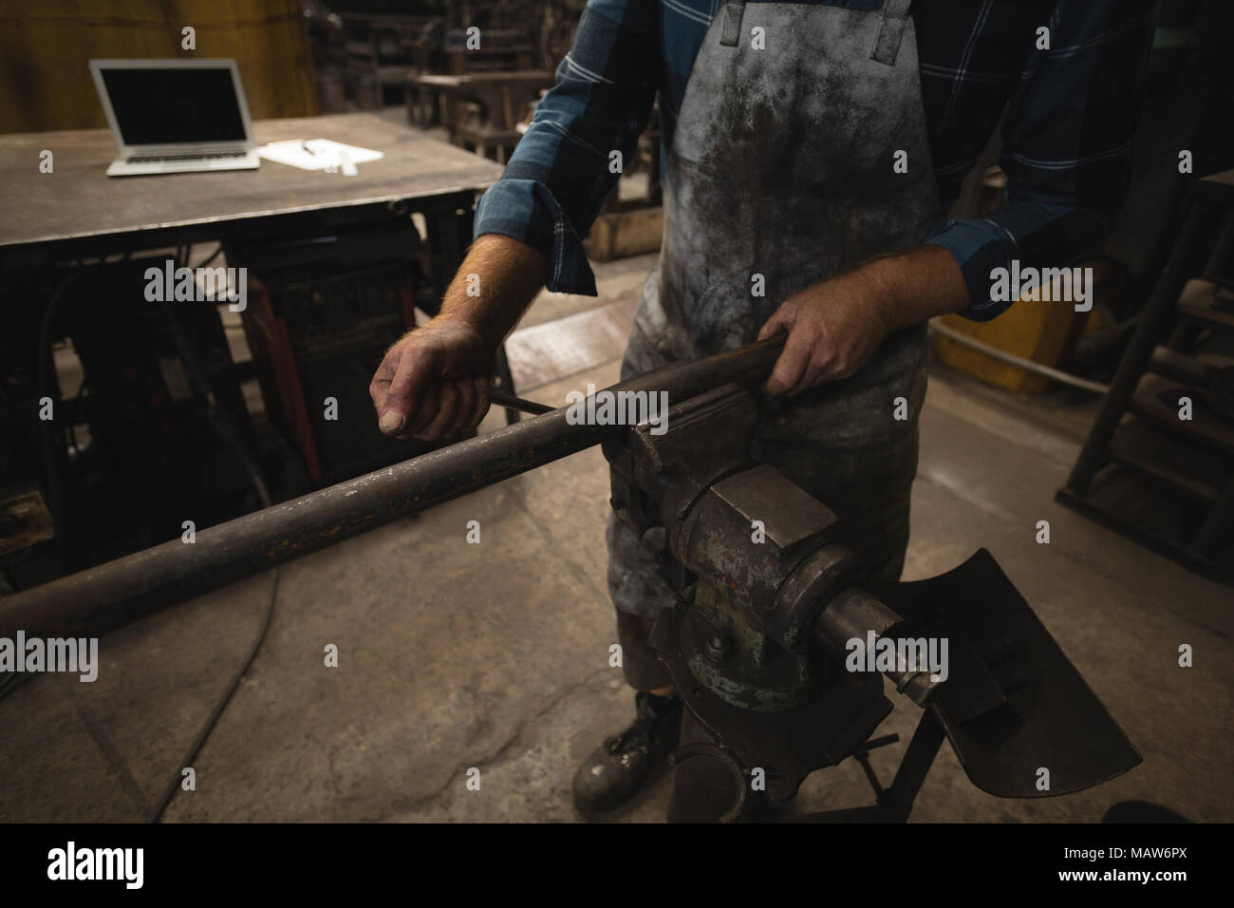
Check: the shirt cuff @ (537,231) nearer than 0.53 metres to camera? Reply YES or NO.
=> NO
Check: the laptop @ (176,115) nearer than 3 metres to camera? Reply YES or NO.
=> YES
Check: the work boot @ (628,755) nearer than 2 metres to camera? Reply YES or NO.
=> YES
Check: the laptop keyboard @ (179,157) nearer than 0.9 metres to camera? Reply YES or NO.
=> NO
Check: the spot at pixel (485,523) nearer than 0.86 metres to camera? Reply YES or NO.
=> NO
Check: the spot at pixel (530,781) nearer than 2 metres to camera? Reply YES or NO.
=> YES
